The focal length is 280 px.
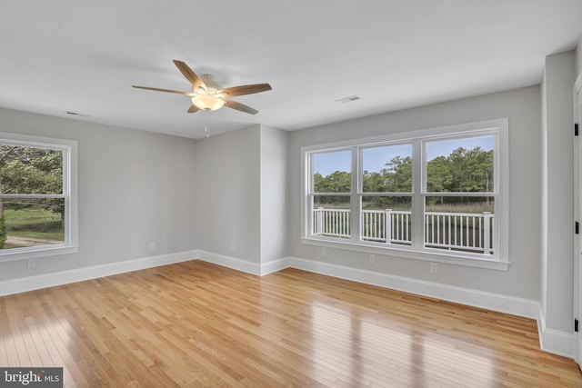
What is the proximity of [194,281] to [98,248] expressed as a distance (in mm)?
1738

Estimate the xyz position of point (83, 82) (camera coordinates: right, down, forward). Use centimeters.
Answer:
(-218, -117, 291)

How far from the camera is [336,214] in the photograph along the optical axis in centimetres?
491

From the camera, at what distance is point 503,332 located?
2.75 m

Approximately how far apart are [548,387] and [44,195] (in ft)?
19.9

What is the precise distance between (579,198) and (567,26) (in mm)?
1298

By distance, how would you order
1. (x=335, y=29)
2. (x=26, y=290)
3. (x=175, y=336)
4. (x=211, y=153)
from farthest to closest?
(x=211, y=153) > (x=26, y=290) > (x=175, y=336) > (x=335, y=29)

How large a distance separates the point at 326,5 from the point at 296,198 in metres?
3.69

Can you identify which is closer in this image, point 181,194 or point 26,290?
point 26,290

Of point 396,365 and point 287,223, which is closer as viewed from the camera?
point 396,365

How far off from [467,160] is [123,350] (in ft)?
14.1

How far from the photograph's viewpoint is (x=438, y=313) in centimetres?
319

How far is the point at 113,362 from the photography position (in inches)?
89.0

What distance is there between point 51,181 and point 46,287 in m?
1.58

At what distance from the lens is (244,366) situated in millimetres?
2217

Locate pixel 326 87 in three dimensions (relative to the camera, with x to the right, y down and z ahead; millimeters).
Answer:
(403, -1193, 3111)

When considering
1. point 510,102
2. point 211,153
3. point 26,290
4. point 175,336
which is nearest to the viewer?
point 175,336

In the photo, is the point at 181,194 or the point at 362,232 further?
the point at 181,194

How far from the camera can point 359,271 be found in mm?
4344

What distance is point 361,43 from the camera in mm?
2203

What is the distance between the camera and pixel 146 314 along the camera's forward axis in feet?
10.4

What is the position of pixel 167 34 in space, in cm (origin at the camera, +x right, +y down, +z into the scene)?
(-91, -118, 204)

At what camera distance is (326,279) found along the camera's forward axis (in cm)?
450
